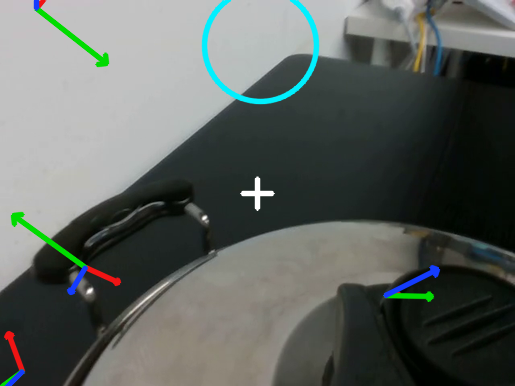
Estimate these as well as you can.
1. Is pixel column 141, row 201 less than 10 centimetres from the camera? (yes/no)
No
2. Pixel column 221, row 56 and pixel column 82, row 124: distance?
19.8 centimetres
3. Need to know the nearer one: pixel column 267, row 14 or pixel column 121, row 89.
Pixel column 121, row 89
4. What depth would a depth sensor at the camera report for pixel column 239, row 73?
59.9 centimetres
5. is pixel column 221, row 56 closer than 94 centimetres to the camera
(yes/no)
Yes
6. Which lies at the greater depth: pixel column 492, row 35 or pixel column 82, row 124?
Pixel column 492, row 35
